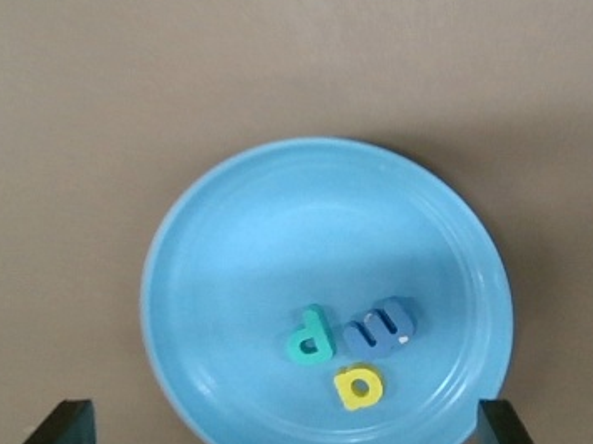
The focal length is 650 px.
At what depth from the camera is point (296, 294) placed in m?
0.366

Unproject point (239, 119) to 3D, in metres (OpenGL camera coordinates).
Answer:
(-0.031, 0.056, -0.353)

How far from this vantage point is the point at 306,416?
0.381 meters

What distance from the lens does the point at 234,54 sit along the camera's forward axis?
1.128 ft

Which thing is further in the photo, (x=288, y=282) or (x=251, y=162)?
(x=288, y=282)

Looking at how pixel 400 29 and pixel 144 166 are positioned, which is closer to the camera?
pixel 400 29

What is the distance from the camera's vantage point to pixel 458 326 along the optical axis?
0.352 meters

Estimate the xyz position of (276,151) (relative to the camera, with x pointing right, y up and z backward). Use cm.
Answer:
(-1.0, 3.7, -33.2)

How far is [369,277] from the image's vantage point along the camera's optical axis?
357 mm

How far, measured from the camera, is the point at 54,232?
389 millimetres

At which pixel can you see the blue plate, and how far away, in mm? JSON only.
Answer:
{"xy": [241, 264], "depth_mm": 365}

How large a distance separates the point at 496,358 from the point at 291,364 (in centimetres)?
11.4

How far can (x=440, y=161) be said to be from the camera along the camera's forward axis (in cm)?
34.0

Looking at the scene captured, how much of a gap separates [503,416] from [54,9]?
1.054 ft

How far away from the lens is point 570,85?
31.9 cm

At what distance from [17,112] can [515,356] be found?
0.313 metres

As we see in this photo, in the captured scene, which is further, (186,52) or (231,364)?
(231,364)

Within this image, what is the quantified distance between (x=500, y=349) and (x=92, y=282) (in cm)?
23.5
